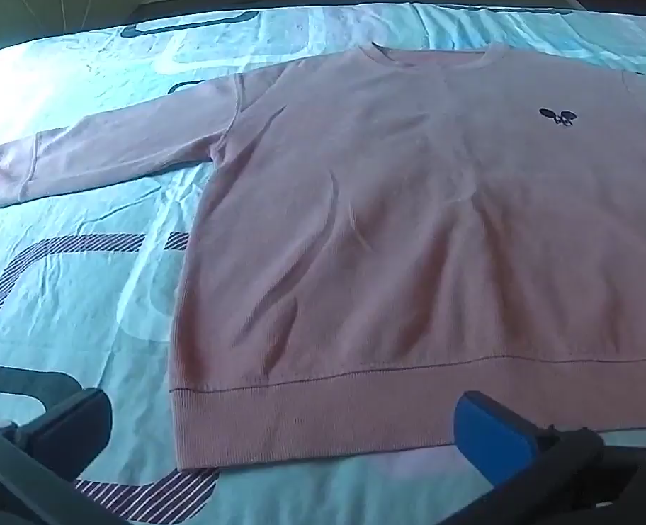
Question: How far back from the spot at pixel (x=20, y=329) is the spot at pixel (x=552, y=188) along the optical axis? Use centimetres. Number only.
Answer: 6.9

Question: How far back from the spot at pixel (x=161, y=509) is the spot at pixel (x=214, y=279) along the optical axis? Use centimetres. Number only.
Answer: 12.6

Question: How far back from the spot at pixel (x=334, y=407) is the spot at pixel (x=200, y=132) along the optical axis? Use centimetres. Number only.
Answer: 24.7

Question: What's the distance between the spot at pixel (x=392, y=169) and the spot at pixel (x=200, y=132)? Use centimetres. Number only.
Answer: 22.7

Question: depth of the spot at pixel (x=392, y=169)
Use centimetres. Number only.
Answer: 48.1

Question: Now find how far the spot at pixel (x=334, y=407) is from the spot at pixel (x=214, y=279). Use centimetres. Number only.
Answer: 14.7

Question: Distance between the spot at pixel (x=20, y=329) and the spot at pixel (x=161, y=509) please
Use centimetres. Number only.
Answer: 20.8

